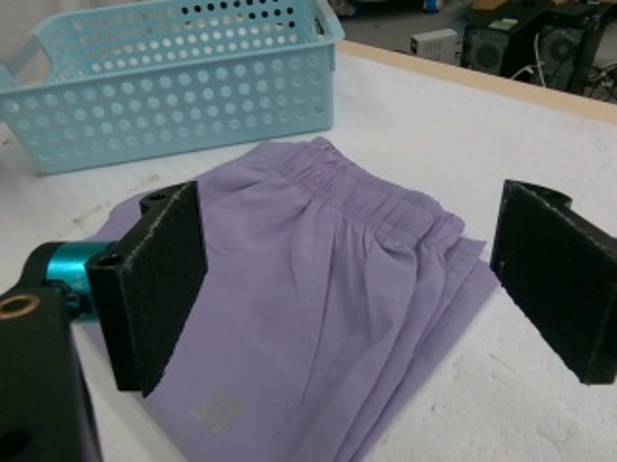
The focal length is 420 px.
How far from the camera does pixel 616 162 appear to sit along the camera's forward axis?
314 millimetres

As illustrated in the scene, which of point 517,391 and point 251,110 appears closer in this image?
point 517,391

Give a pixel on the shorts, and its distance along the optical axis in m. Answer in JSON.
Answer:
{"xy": [313, 280], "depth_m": 0.244}

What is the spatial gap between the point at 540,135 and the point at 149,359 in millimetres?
369

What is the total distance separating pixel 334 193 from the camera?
0.915ft

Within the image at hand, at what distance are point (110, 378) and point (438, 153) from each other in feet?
0.94

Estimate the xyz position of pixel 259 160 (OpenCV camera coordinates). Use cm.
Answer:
(-3.6, -5.2, 31.0)

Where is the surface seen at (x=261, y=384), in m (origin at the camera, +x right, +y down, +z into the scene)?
(-0.024, 0.078, 0.215)

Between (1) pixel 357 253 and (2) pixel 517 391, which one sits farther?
(1) pixel 357 253

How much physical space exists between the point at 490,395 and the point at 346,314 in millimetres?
81

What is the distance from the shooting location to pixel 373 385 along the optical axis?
0.656ft

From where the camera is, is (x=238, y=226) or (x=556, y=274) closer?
(x=556, y=274)

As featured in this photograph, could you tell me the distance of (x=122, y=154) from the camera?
1.231 ft

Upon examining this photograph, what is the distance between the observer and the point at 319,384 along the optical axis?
8.29 inches

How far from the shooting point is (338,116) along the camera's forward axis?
0.41 m

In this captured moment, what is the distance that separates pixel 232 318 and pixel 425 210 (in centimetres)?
13.2

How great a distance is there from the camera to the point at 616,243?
7.7 cm

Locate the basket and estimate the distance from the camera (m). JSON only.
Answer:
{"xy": [168, 81], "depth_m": 0.336}

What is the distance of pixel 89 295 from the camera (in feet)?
0.26
